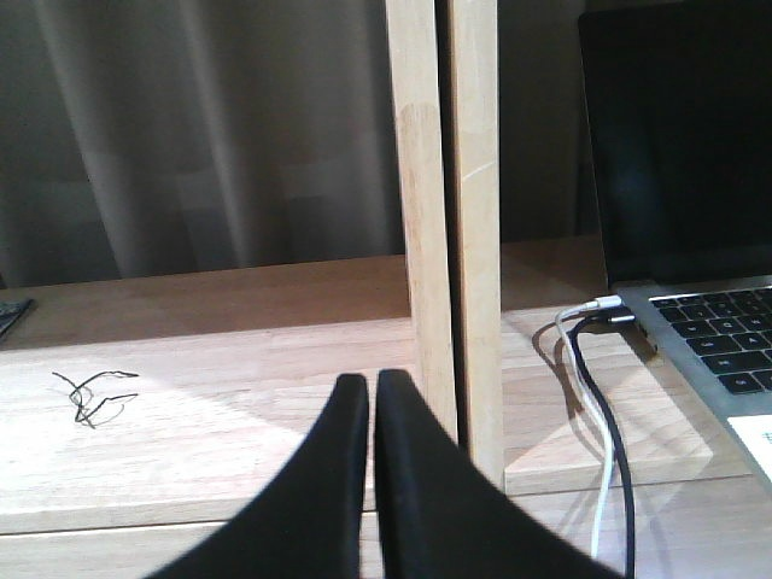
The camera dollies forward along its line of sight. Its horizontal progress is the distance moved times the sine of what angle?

63°

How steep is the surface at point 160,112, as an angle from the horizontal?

89°

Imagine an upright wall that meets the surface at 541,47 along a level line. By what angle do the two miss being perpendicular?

88°

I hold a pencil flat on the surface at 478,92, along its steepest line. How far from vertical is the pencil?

3°

